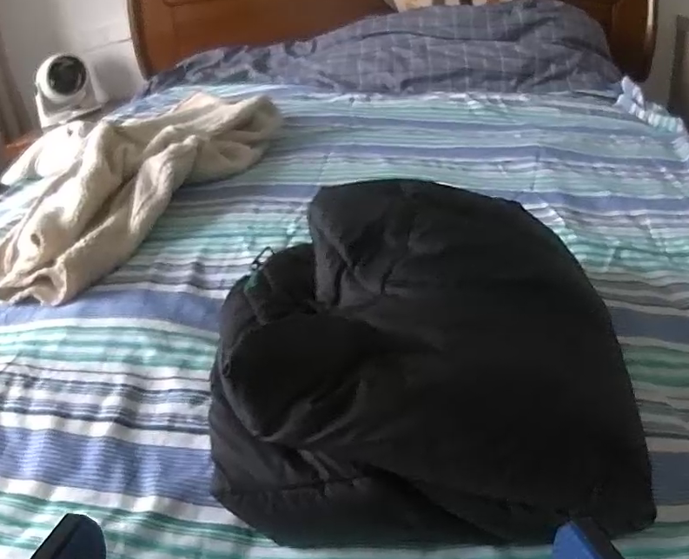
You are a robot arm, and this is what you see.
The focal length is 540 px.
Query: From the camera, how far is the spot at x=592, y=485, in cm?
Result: 24.4
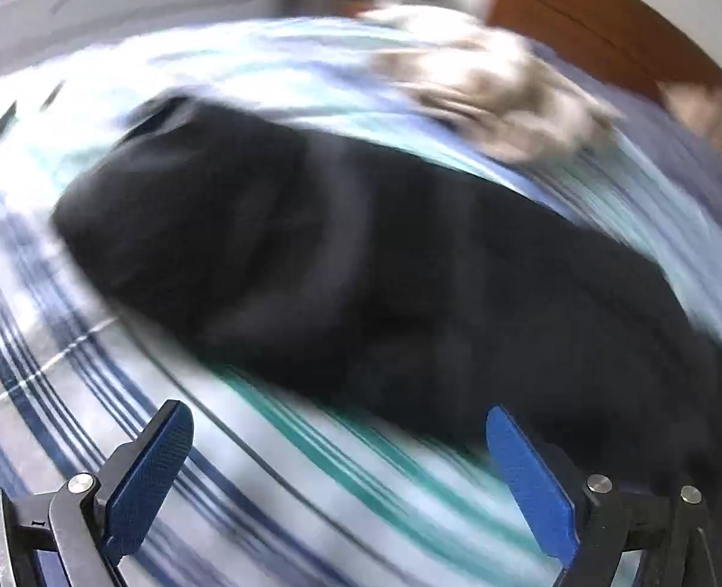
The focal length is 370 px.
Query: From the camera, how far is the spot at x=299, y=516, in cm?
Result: 11.0
